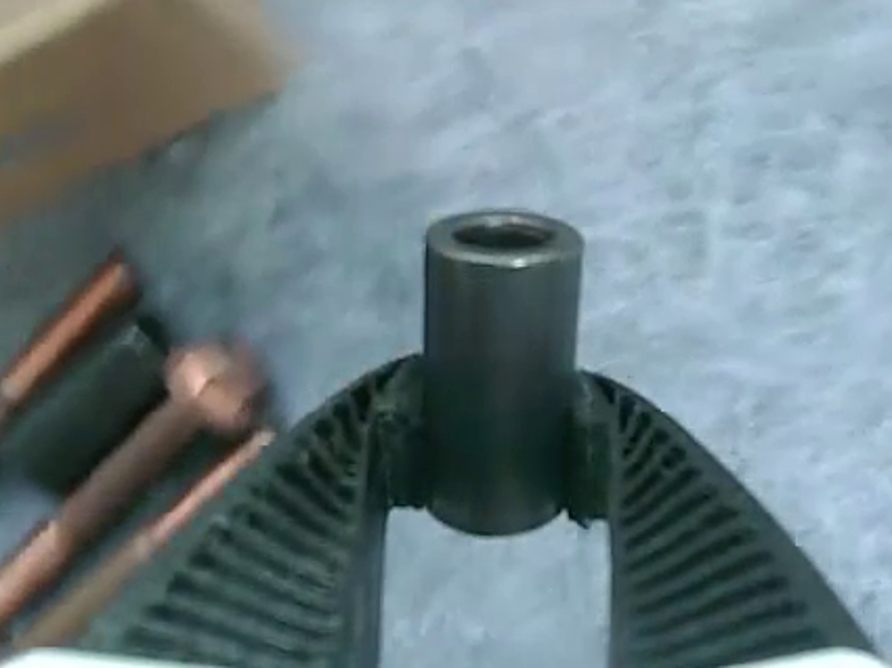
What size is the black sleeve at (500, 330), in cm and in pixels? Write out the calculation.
Real size ≈ 3.9 cm
Endpoints: (493, 535), (505, 211)
Size in pixels = √((505 − 493)² + (535 − 211)²) = 324 px
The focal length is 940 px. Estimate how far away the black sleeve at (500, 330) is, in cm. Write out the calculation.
Distance from the camera = focal length × real size ÷ size in pixels = 940 × 3.9 ÷ 324 = 11.3 cm
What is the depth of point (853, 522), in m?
0.165
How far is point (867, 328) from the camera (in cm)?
17.0
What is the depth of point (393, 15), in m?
0.193
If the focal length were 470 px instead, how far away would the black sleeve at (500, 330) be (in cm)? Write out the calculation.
Distance from the camera = focal length × real size ÷ size in pixels = 470 × 3.9 ÷ 324 = 5.7 cm
